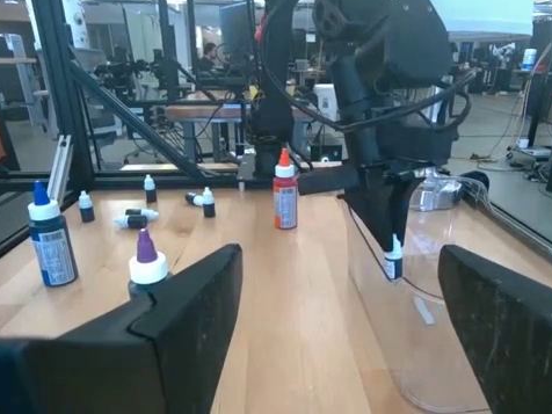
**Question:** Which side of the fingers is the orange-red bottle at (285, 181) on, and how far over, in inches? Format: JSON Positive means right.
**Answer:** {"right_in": -1.6}

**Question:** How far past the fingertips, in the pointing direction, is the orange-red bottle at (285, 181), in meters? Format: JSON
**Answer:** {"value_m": 0.419}

